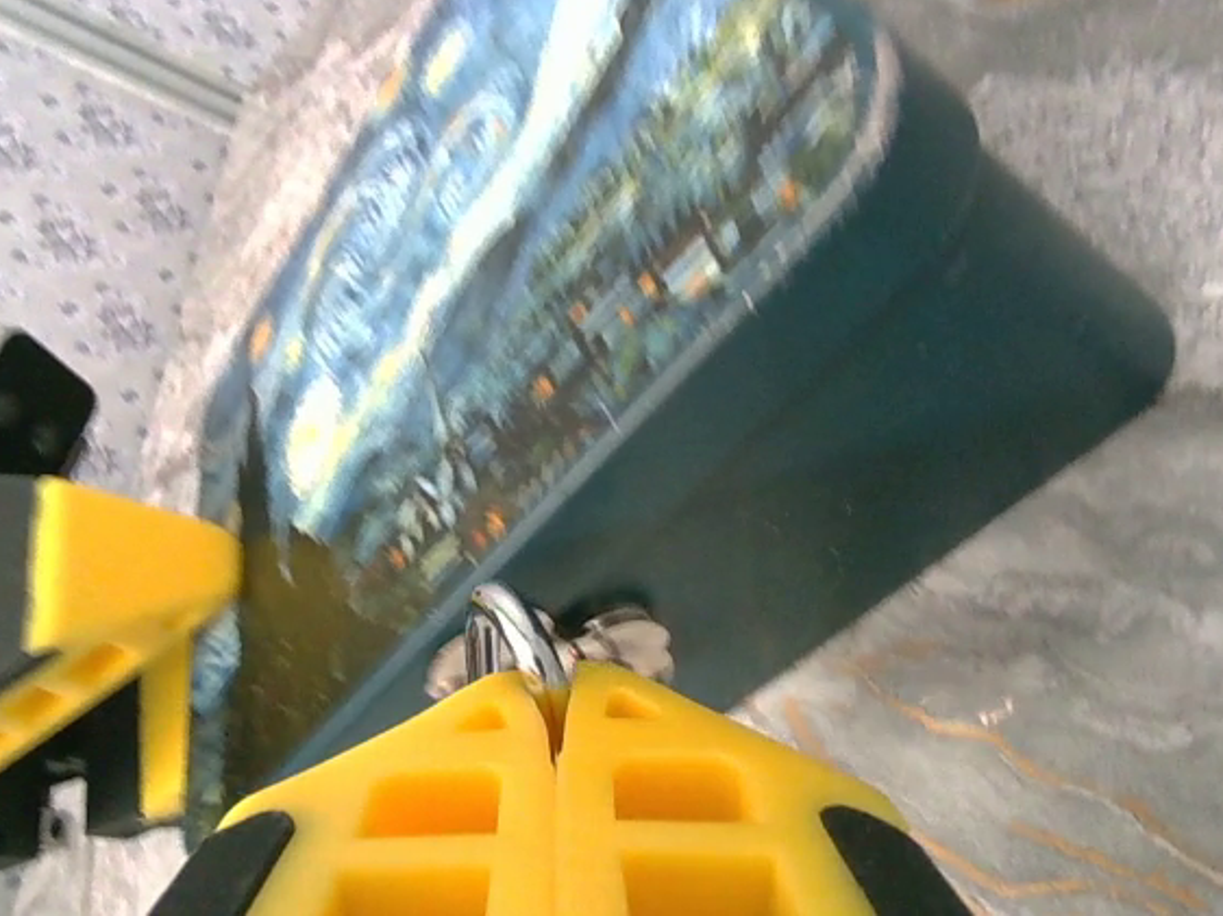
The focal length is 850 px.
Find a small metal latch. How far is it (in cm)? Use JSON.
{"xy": [510, 634], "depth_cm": 9.0}
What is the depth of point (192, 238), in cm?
78.9
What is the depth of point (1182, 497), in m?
0.11
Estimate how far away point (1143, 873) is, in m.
0.10
